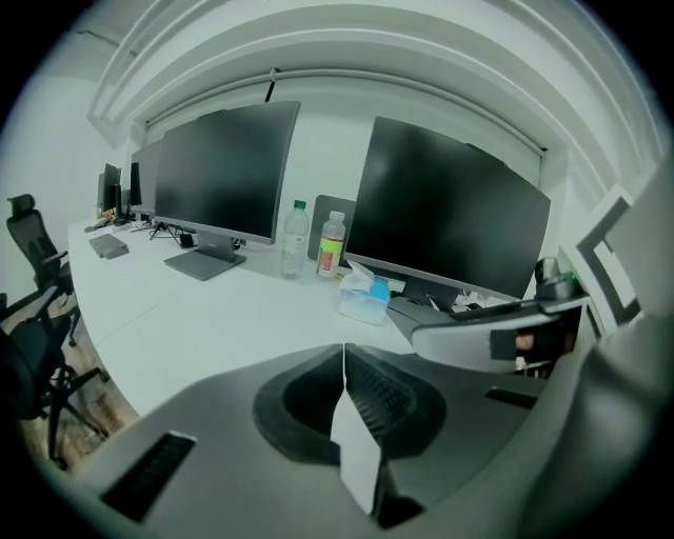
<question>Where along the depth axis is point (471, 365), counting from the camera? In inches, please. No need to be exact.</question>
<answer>Close to 3 in.</answer>
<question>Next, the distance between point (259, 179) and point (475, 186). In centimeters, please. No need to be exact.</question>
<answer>It's about 46 cm.</answer>
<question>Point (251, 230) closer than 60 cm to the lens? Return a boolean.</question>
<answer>true</answer>
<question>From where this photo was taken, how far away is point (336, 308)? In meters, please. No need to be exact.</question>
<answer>Point (336, 308) sits about 0.36 m away.</answer>
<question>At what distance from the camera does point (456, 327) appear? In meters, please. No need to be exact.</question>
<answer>0.09 m.</answer>
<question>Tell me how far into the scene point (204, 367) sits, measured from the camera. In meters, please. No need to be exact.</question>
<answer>I'd estimate 0.15 m.</answer>
